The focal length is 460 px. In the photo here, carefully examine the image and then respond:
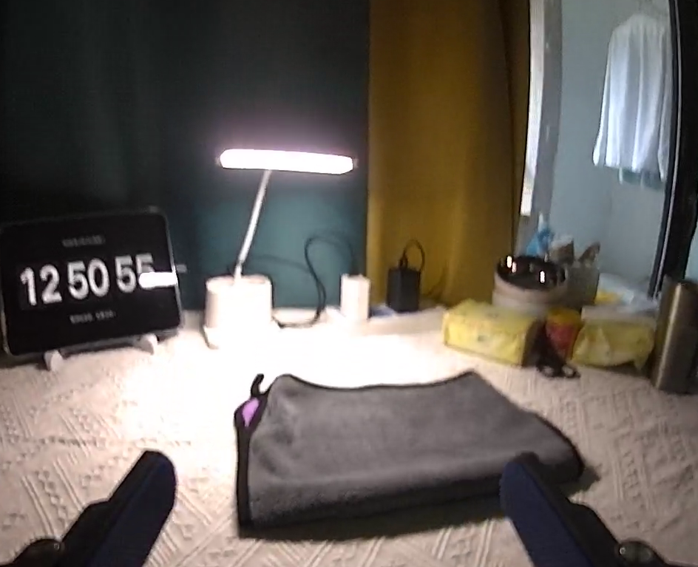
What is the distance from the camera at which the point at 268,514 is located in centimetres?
28.5

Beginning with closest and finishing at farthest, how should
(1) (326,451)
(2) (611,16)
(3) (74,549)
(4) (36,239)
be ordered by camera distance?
1. (3) (74,549)
2. (1) (326,451)
3. (4) (36,239)
4. (2) (611,16)

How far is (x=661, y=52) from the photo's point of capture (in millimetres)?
1460

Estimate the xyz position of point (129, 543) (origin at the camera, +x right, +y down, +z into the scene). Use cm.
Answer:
(-4.6, 5.3, 7.4)

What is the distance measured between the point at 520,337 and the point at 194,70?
575 millimetres

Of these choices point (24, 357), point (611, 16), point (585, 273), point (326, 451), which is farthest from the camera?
point (611, 16)

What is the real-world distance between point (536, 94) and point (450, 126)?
204.5cm

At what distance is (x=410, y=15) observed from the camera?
0.615m

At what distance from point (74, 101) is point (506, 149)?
0.663 metres

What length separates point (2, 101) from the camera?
47.1 cm

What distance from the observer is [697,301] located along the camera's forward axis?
1.524 ft

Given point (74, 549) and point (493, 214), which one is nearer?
point (74, 549)

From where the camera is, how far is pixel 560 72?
220.9 cm

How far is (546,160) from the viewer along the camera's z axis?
7.731ft

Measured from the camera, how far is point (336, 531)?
0.290 meters

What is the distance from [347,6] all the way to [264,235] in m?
0.369

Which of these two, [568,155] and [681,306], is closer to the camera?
[681,306]

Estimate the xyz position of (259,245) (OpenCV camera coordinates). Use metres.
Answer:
(-0.131, -0.058, 0.657)

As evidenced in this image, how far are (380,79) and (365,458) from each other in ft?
1.760

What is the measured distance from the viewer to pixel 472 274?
0.747 m

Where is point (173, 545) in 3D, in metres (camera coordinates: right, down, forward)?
(-0.121, 0.177, 0.256)

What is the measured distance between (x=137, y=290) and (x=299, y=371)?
25.1 cm

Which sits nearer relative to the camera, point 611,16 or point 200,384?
point 200,384
